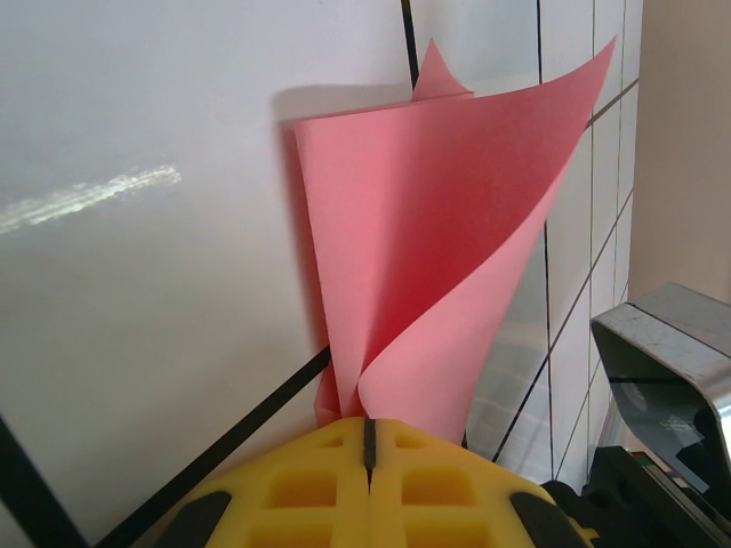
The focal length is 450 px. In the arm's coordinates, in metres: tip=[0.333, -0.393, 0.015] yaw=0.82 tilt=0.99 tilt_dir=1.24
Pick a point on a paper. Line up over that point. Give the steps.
Paper: pixel (430, 191)
Going straight down, the gripper lands at: (340, 430)
Error right in the picture ≈ 0.017 m
Error up in the picture ≈ 0.052 m
Picture right, in the arm's axes = (cos(yaw), sin(yaw)) = (cos(0.82), sin(0.82)) = (0.682, 0.731)
Picture up, in the arm's axes = (-sin(yaw), cos(yaw)) = (-0.731, 0.682)
Move = error right × picture right + error up × picture up = 0.017 × (0.682, 0.731) + 0.052 × (-0.731, 0.682) = (-0.026, 0.048) m
Target = tip + move = (0.333, -0.393) + (-0.026, 0.048) = (0.307, -0.345) m
Distance to move = √((-0.026)² + 0.048²) = 0.055 m
Already lined up (within 0.02 m)? 0.055 ≥ 0.02, so no
